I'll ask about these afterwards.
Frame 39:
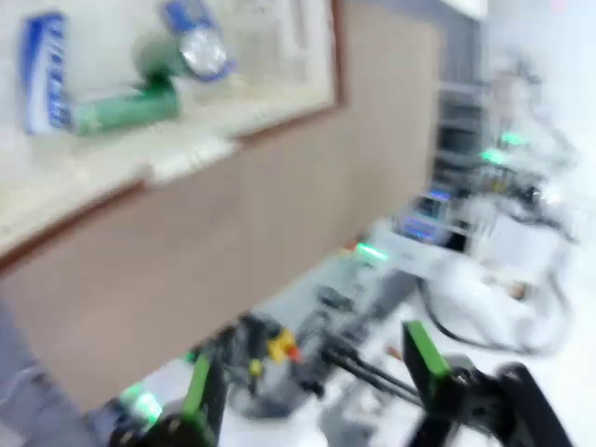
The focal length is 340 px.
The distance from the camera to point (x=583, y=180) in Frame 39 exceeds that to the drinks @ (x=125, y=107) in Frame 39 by 271 centimetres.
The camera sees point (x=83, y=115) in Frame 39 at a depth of 31 centimetres.
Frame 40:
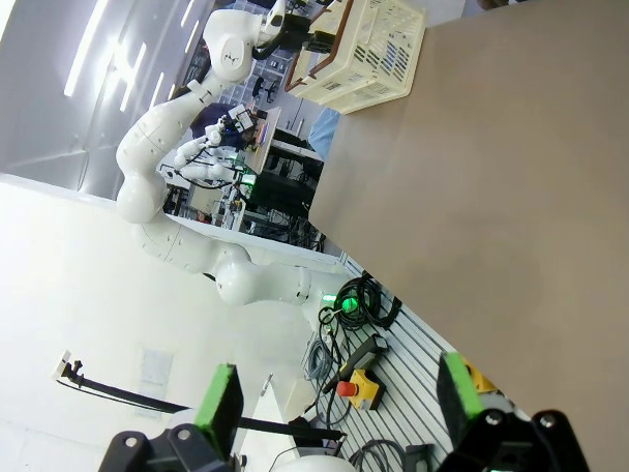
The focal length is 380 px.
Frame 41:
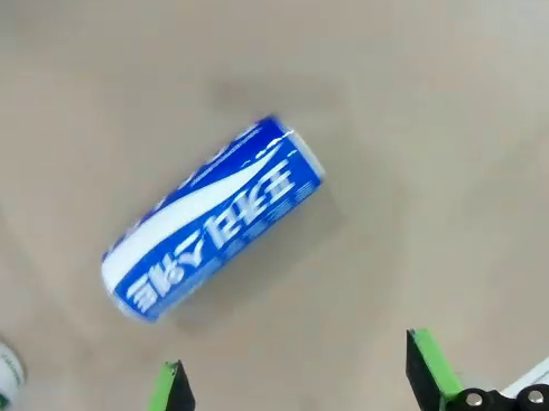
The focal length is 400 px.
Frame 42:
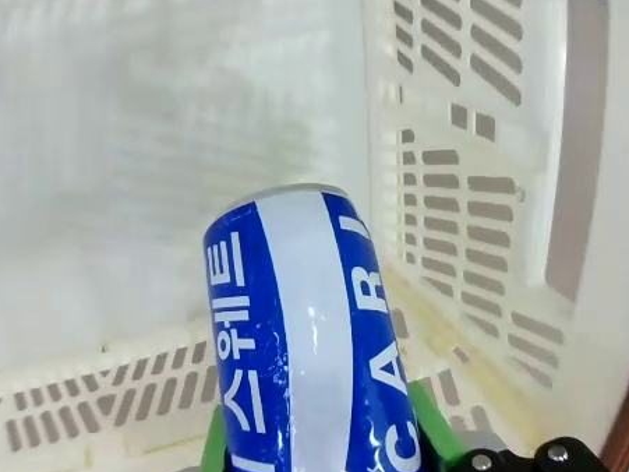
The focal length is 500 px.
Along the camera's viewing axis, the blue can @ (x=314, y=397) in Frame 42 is 11 centimetres out.
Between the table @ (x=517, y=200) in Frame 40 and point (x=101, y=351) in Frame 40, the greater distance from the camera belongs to point (x=101, y=351) in Frame 40.
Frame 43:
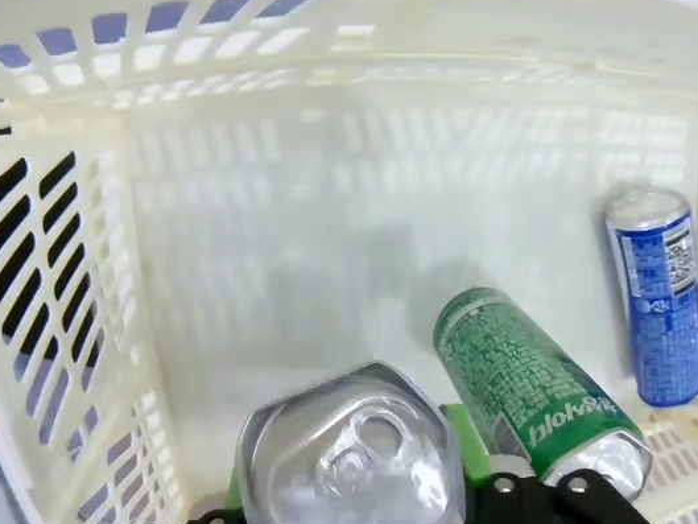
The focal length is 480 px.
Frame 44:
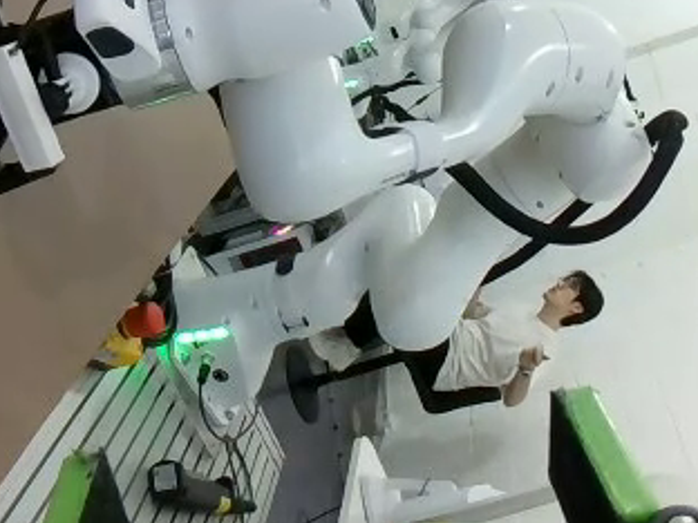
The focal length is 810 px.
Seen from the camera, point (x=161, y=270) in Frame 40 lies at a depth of 127 centimetres.
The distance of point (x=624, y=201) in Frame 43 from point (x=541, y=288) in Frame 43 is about 7 centimetres.
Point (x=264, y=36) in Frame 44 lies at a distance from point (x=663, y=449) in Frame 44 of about 331 centimetres.
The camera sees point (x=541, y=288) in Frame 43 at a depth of 26 centimetres.
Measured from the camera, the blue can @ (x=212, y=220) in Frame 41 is 21 centimetres away.
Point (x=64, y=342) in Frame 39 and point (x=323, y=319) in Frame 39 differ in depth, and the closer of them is point (x=64, y=342) in Frame 39.
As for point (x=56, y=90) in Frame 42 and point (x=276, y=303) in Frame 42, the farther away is point (x=56, y=90) in Frame 42.
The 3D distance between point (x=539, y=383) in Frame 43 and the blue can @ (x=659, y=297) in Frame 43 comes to 12 centimetres.
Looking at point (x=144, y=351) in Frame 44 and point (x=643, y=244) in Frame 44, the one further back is point (x=643, y=244) in Frame 44.
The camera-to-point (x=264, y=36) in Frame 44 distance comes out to 48 centimetres.
